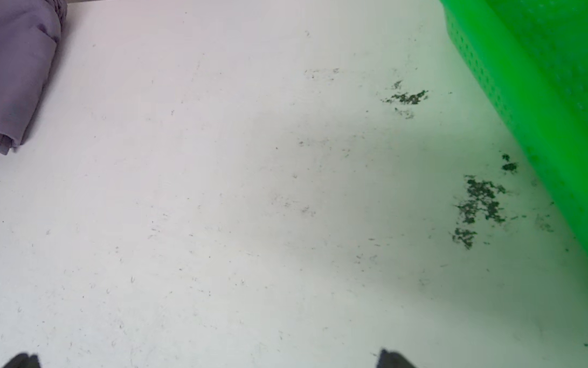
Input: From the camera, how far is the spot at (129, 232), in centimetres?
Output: 30.5
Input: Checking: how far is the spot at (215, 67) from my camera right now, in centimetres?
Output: 36.9
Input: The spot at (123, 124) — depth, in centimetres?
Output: 36.0
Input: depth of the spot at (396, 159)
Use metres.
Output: 0.293
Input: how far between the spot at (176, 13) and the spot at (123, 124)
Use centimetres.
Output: 15.4
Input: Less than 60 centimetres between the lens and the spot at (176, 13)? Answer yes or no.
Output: yes
